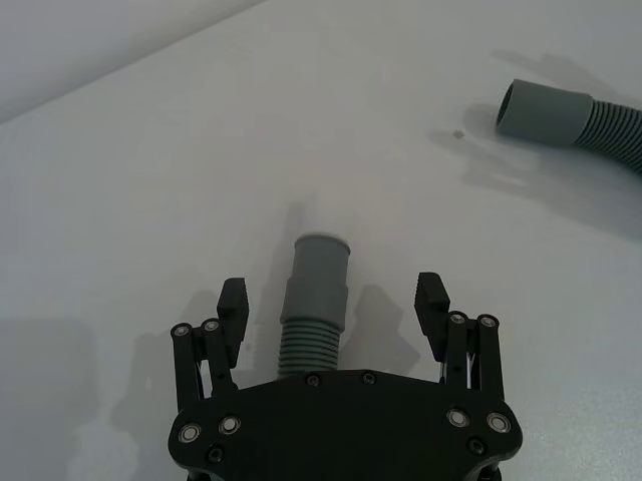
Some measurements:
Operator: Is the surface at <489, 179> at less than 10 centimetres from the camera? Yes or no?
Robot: no
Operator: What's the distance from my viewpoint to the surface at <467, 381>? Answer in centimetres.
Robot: about 12.7 centimetres
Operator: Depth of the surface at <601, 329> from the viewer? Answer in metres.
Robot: about 0.197 metres
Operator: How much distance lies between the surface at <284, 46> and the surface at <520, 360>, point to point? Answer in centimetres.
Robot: about 24.9 centimetres
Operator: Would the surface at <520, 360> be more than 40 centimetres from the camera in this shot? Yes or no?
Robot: no
